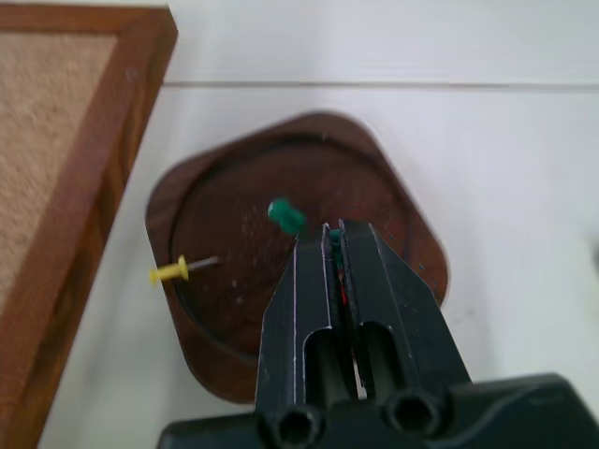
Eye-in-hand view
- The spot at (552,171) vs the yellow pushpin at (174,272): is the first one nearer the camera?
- no
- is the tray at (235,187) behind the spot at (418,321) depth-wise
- yes
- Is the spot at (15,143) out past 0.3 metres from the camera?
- no
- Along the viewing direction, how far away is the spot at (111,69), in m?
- Maybe 0.156 metres.
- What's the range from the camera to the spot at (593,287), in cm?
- Roughly 12.9 centimetres from the viewpoint.
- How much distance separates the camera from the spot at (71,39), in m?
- Depth: 0.166 metres.
